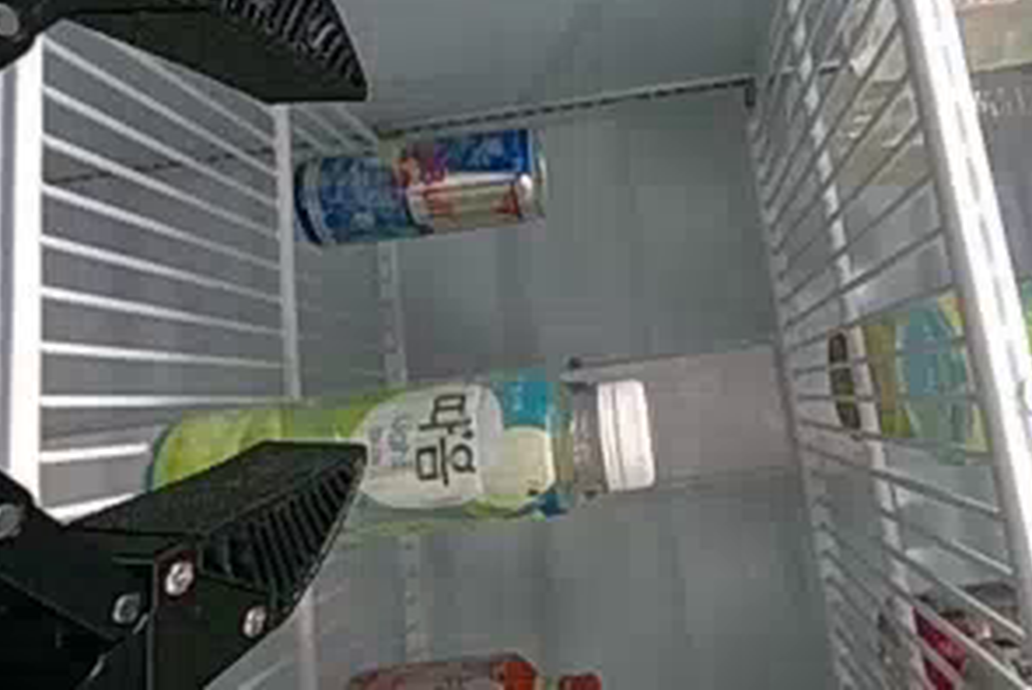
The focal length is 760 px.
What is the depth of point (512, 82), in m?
0.510
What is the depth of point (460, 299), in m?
0.577
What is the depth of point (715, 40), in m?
0.488
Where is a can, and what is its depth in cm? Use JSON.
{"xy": [460, 183], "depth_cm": 40.6}
